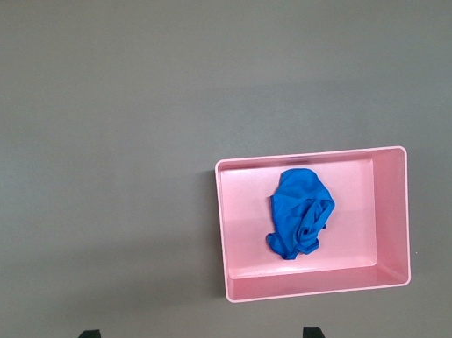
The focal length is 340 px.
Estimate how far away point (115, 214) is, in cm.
64.9
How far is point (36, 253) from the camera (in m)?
0.650
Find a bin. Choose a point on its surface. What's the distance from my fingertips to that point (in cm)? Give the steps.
Where the fingertips would meet: pixel (202, 334), depth ≈ 16.4 cm
Bin: pixel (390, 219), depth ≈ 62.2 cm
Ahead = object depth - fingertip depth = 62.2 - 16.4 = 45.8 cm
Right of the fingertips ≈ 31.4 cm
Down from the fingertips ≈ -4.5 cm
Straight-line distance = sqrt(ahead^2 + right^2 + down^2) = sqrt(45.8^2 + 31.4^2 + (-4.5)^2) = 55.7 cm
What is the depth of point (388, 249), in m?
0.636
